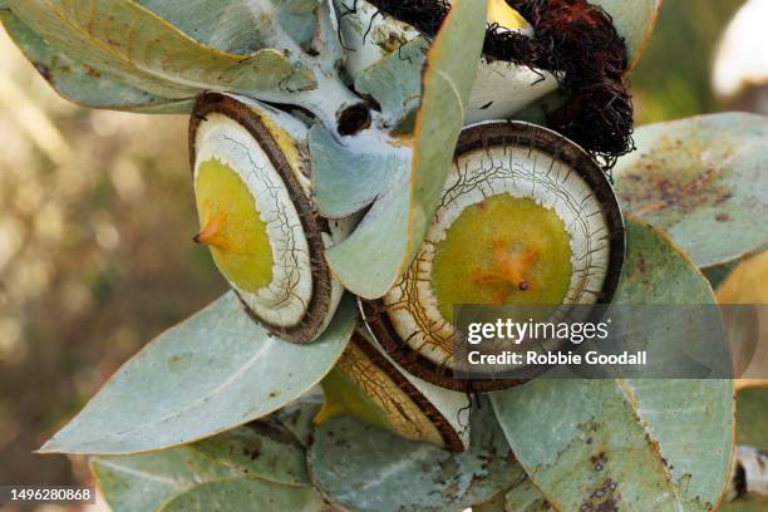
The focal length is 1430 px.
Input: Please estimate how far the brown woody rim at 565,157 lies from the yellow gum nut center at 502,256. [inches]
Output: 1.2 in
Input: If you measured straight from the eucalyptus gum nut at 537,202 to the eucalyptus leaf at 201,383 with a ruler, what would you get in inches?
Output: 3.9 in
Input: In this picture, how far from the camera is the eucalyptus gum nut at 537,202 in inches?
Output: 13.0 in
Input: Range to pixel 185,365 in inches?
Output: 14.7 in
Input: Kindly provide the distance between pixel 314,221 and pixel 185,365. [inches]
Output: 2.9 in
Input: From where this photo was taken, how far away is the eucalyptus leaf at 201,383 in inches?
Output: 14.2 in
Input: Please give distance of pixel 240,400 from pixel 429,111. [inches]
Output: 4.0 in
